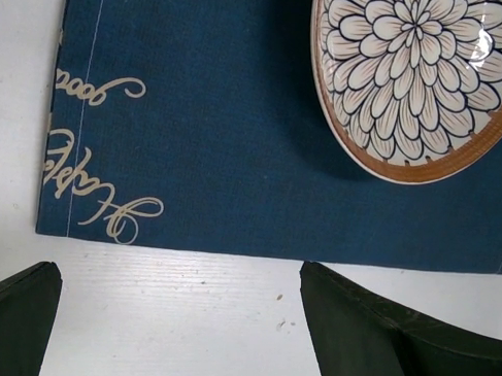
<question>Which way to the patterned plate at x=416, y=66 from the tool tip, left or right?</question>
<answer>Right</answer>
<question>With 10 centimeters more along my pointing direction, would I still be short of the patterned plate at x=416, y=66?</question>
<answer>Yes</answer>
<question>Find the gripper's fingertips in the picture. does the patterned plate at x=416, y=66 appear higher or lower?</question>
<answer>Higher</answer>
